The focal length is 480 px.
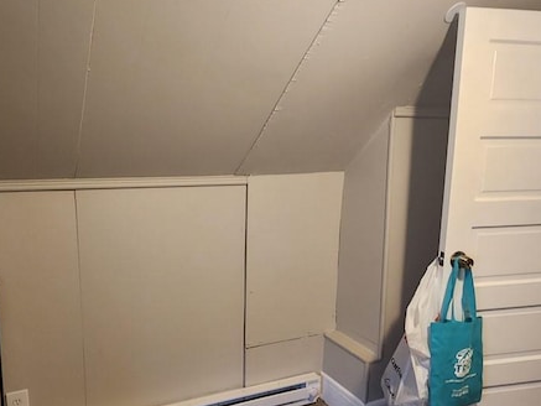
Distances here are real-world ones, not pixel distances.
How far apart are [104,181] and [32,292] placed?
0.50 meters

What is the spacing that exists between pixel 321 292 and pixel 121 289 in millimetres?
972

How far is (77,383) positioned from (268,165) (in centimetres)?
119

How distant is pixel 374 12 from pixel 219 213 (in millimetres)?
969

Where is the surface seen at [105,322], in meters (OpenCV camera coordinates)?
(-0.67, 0.48, 1.87)

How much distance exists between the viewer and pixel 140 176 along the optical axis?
6.08 ft

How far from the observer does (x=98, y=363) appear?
1.87 metres

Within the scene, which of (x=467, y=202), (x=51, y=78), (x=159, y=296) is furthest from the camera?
(x=159, y=296)

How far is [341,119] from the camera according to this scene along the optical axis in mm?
1941

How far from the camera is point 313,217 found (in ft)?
7.43

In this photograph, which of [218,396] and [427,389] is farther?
[218,396]

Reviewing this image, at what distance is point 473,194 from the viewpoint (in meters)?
1.63

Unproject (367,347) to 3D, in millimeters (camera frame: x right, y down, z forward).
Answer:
(435, 656, 2186)

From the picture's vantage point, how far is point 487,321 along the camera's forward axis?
5.58 feet

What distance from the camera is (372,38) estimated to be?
1620 mm

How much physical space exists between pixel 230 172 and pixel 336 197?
0.56 meters

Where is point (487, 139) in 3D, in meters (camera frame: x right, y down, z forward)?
(0.69, -0.20, 1.62)

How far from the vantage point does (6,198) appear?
5.42 ft

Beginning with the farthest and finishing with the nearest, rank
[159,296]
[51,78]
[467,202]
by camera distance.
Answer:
[159,296]
[467,202]
[51,78]

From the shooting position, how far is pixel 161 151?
1766mm

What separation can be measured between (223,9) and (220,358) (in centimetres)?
147

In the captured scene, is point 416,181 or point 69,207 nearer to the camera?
point 69,207

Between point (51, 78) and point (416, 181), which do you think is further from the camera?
point (416, 181)
